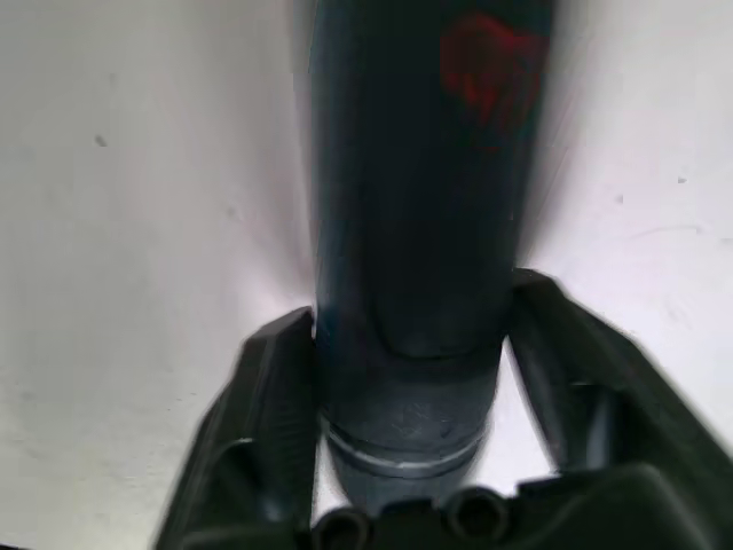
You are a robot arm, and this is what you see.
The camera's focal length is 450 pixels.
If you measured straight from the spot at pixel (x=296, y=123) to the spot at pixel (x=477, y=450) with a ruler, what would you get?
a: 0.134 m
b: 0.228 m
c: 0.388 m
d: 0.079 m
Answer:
d
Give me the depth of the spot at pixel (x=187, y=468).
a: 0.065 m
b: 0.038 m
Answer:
a
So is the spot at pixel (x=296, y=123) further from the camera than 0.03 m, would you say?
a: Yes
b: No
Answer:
a
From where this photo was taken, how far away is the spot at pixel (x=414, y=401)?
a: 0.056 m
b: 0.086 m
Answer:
b
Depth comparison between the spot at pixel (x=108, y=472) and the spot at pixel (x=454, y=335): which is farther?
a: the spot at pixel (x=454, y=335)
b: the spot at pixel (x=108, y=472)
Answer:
b
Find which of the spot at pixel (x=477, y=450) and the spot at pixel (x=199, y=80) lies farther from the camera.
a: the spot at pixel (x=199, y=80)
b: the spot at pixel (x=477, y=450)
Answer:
b
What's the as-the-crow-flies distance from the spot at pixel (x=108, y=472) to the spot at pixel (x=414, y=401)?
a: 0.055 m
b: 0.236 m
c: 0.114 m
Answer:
c
